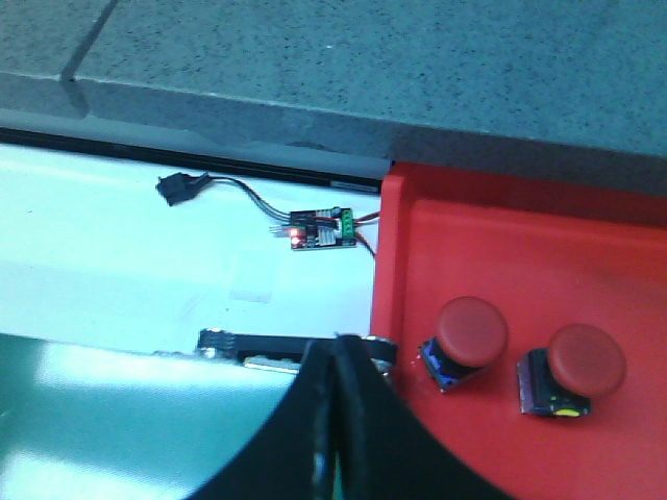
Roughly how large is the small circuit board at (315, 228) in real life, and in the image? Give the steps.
Physical size: about 5.1 cm
Endpoints: (287, 231), (353, 226)
Apparent size = sqrt((353 - 287)^2 + (231 - 226)^2) = 66 px
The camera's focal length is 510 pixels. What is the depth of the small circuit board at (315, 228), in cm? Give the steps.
Depth = focal length * physical size / apparent size = 510 * 5.1 / 66 = 39.4 cm
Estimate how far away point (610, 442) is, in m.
0.31
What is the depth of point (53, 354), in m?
0.27
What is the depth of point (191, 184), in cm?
40.6
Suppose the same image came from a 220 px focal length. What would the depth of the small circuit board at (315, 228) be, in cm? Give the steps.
Depth = focal length * physical size / apparent size = 220 * 5.1 / 66 = 17.0 cm
